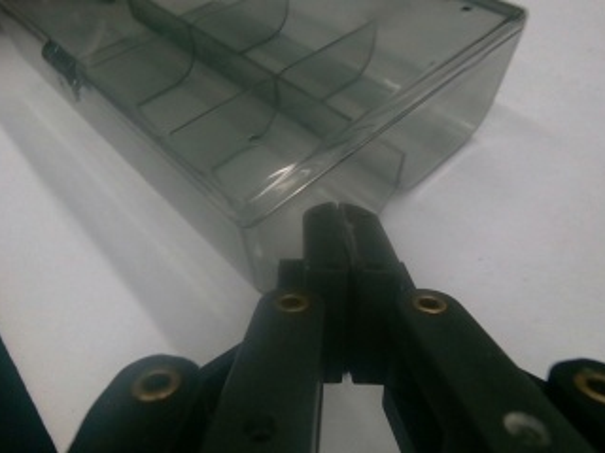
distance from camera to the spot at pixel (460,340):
2.4 inches
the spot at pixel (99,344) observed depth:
4.5 inches
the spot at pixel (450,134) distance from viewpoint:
6.0 inches
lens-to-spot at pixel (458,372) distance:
2.2 inches
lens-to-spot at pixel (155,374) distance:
2.3 inches
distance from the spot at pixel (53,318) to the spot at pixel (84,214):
1.6 inches
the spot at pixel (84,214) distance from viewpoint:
5.7 inches
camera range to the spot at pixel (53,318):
4.7 inches
